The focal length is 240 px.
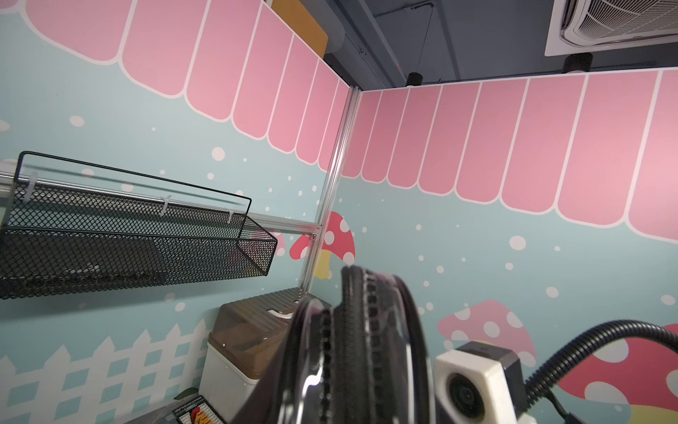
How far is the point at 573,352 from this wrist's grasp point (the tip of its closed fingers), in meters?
0.171

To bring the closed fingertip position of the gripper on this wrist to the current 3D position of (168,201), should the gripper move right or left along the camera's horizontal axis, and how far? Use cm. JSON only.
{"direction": "left", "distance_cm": 34.8}

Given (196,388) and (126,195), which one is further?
(196,388)

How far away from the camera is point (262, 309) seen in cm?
62.4

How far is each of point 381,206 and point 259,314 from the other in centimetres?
45.6

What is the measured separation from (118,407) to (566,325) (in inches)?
37.53

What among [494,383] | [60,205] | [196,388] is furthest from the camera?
[196,388]

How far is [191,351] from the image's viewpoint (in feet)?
1.999

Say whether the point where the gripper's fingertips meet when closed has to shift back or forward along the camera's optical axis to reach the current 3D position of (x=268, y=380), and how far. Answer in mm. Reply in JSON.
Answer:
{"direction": "back", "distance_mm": 37}

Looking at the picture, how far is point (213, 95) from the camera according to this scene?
0.545 meters

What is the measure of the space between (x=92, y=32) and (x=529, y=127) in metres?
0.889

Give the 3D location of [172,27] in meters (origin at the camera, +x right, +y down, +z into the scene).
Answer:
(-0.334, -0.328, 0.465)

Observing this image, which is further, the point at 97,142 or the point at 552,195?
the point at 552,195

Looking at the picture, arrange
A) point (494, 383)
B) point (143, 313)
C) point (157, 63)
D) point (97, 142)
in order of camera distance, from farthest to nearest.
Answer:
point (143, 313), point (157, 63), point (97, 142), point (494, 383)

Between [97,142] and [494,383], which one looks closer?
[494,383]

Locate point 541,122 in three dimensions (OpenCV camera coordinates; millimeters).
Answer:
(474, -187, 564)

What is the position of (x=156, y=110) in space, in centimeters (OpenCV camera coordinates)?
(-36.9, -17.7, 47.0)

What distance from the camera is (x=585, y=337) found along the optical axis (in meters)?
0.162

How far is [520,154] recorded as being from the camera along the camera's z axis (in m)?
0.576

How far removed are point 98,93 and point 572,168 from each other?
3.069ft

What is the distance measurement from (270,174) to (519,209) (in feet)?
2.145

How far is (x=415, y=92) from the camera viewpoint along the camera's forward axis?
764 millimetres

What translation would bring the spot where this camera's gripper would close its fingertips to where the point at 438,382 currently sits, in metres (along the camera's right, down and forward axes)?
(0.057, 0.047, 0.044)

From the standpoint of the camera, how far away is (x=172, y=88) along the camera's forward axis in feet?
1.585

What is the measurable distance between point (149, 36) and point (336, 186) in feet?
1.978

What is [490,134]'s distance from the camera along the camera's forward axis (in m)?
0.620

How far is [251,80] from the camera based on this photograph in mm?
607
